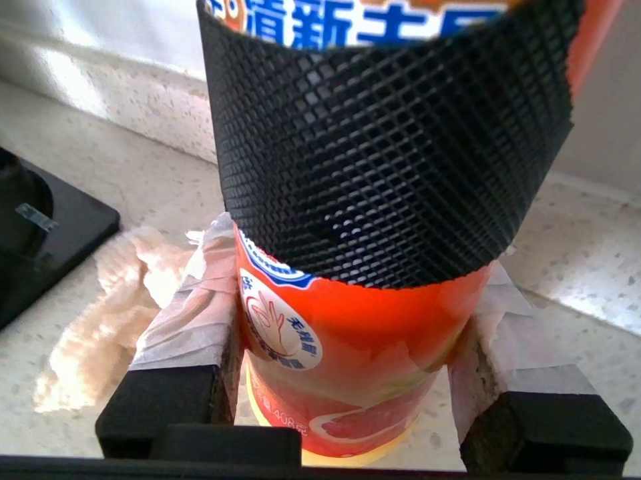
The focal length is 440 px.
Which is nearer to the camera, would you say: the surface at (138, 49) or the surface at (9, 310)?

the surface at (9, 310)

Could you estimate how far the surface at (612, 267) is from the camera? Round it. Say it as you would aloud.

fifteen centimetres

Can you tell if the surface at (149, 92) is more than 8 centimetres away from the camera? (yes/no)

yes

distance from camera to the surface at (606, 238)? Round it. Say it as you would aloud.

fifteen centimetres

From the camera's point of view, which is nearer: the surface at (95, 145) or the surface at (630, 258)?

the surface at (630, 258)

